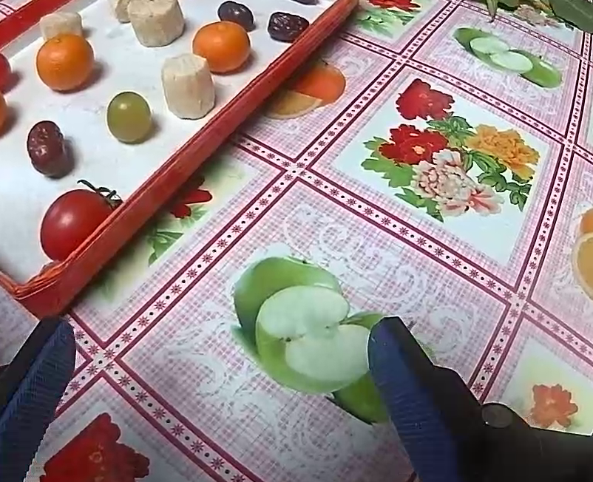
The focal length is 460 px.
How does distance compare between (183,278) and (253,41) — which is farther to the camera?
(253,41)

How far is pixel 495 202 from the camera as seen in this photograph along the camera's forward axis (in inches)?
8.31

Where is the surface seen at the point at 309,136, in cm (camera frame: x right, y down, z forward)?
(0.7, -5.3, 22.8)

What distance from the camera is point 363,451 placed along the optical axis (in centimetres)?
14.7

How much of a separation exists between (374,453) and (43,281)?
13.1cm

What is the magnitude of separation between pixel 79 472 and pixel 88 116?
7.23 inches

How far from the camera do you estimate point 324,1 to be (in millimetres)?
306

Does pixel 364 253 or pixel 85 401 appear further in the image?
pixel 364 253

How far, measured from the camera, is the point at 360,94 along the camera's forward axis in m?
0.250

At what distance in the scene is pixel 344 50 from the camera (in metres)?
0.275

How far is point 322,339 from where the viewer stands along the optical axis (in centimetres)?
17.0

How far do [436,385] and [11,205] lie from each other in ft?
0.657

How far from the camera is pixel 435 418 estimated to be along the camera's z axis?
0.081 metres

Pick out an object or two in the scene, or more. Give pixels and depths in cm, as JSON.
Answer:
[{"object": "flowered tablecloth", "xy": [443, 165], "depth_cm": 22.2}]

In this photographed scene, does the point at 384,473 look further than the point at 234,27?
No

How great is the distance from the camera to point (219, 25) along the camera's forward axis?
0.237 m

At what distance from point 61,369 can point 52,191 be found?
0.129m

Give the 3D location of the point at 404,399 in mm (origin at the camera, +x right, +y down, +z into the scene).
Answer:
(25, 35, 96)
